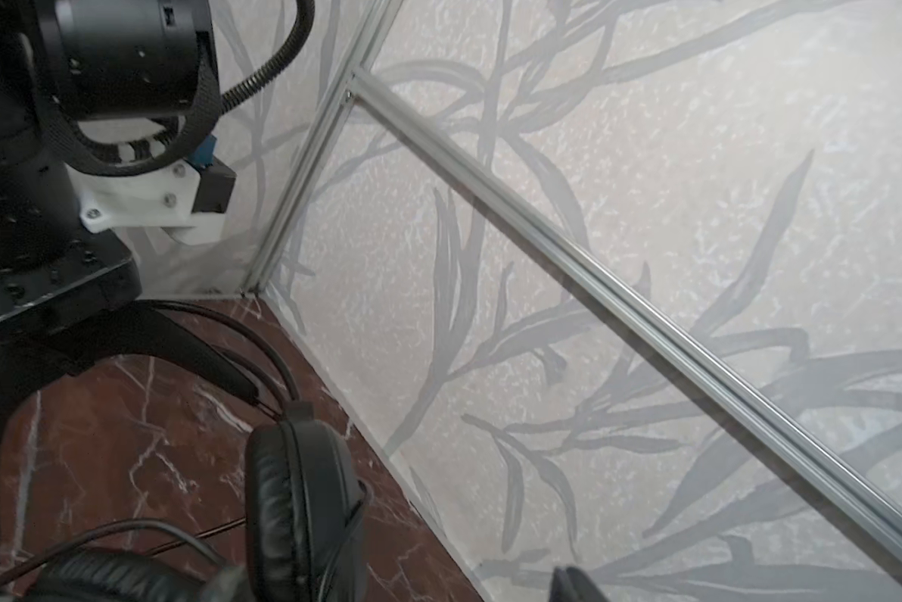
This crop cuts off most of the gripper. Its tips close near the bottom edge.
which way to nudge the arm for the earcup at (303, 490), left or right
Left
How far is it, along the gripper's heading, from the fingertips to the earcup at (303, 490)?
107mm
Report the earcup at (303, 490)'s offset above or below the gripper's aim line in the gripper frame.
Down 87mm
